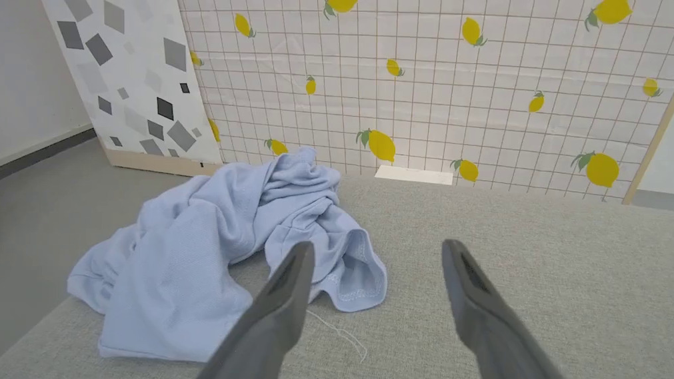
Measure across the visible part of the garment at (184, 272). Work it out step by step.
Physical size ≈ 24.2 cm
Edge pixels: (88, 304), (353, 218)
Size in pixels = √((353 − 88)² + (304 − 218)²) = 279 px
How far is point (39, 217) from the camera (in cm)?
105.3
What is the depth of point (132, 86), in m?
1.04
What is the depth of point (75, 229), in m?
0.99
